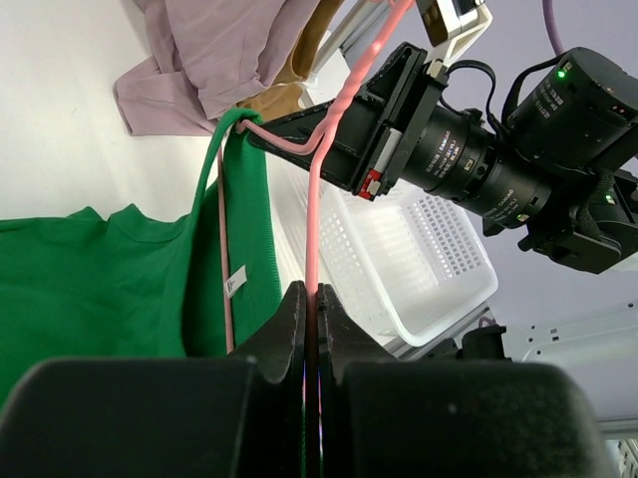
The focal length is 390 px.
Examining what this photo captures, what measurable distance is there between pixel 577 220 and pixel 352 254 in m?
0.283

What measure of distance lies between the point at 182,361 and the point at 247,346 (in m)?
0.053

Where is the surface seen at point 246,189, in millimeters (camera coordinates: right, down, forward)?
(-47, -34, 249)

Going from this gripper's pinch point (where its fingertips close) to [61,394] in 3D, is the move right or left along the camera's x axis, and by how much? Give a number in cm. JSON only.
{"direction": "left", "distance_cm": 2.0}

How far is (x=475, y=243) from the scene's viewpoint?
72.4 cm

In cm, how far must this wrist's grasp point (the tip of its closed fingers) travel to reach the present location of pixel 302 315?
4.1

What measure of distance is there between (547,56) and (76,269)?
33.16 inches

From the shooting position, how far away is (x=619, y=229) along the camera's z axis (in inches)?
10.61

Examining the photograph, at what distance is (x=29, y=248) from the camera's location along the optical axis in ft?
1.109

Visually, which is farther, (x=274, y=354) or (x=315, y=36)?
(x=315, y=36)

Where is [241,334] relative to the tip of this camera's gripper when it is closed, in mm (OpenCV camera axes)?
(-40, 30, 58)

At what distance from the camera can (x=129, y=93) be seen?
1.561ft

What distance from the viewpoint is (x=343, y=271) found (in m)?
0.541

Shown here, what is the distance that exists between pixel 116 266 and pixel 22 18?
31.2cm

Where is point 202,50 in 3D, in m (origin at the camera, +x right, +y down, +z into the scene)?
(-0.143, -0.234, 0.467)

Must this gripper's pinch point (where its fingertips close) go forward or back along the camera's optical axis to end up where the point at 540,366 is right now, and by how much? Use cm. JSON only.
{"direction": "back", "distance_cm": 11.4}

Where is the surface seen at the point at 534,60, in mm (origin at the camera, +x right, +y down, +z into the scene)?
(413, -352, 741)

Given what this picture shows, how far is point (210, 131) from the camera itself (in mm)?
538

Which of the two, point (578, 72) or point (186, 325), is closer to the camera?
point (578, 72)

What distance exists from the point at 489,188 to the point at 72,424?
0.274 metres

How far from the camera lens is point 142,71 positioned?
20.02 inches

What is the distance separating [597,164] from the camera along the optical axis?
24.8cm

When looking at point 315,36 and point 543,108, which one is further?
point 315,36

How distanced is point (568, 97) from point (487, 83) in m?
0.667

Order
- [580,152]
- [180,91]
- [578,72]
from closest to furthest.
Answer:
[578,72] → [580,152] → [180,91]

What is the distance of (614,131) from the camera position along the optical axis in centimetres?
22.1

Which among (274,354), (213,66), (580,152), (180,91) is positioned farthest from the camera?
(180,91)
